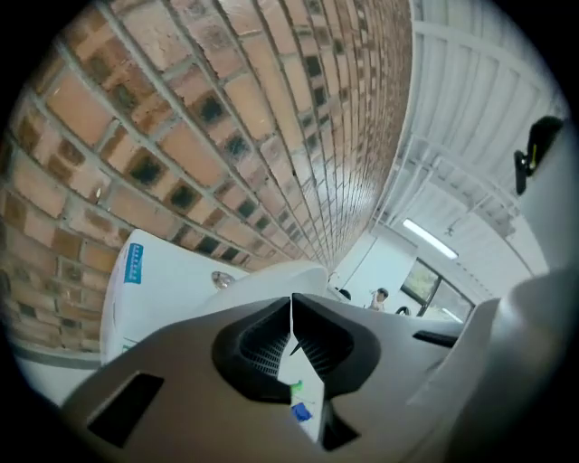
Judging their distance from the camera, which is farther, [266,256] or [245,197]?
[266,256]

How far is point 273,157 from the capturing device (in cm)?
27.8

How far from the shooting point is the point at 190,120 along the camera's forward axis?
13.6 centimetres

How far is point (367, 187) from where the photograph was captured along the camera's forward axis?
1.036m

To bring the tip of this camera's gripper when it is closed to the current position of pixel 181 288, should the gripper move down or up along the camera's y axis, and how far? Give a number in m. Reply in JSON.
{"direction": "down", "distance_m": 0.030}

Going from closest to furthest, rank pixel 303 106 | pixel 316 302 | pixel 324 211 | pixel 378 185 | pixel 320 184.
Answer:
pixel 316 302 < pixel 303 106 < pixel 320 184 < pixel 324 211 < pixel 378 185

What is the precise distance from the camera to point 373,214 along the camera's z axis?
8.979 ft

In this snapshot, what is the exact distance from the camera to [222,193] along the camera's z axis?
243 mm

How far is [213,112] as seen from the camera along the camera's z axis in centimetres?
15.1

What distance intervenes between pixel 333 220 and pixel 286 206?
48.7cm

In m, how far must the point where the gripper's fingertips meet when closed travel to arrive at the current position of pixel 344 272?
3.119

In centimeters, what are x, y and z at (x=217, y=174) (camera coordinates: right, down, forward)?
(-13.0, -9.4, 21.5)

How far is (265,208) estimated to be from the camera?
352 millimetres

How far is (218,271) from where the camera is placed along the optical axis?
25.1 cm

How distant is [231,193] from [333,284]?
9.772ft

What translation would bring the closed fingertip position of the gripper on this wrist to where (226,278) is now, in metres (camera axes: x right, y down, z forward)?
(-0.136, 0.050, 0.136)

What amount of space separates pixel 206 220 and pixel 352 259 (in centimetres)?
317.4

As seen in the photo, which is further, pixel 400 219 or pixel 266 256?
pixel 400 219

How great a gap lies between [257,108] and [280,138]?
8.2 centimetres

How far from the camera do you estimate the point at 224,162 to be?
21.2 centimetres

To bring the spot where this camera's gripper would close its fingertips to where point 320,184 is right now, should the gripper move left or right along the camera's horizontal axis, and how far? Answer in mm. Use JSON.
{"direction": "right", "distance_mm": 99}

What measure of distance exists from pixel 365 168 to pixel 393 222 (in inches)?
104.93

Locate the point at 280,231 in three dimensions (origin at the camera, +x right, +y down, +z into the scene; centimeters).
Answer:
(-3.8, 1.7, 46.4)

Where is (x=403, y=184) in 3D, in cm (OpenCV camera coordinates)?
(194.0, -72.6, 190.3)

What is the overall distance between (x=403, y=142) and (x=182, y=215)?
2.196 m

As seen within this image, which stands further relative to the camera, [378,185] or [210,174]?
[378,185]

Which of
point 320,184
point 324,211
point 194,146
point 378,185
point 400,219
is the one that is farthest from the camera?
point 400,219
